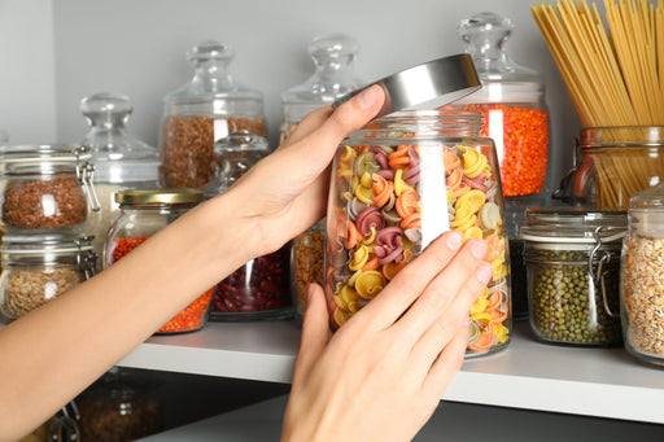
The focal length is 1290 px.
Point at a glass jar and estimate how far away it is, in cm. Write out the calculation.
Location: (414, 211)
Endpoints: (396, 113), (468, 354)
Apparent size = √((468 - 396)² + (354 - 113)²) = 252 px
Real size ≈ 19.3 cm
Distance = focal length · real size / apparent size = 1290 · 19.3 / 252 = 98.8 cm
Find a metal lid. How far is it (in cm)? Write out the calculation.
Location: (426, 84)
Endpoints: (333, 106), (476, 73)
Apparent size = √((476 - 333)² + (106 - 73)²) = 147 px
Real size ≈ 10.9 cm
Distance = focal length · real size / apparent size = 1290 · 10.9 / 147 = 95.7 cm
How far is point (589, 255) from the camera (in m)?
1.015
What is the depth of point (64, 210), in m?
1.230
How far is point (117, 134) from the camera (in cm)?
136.5
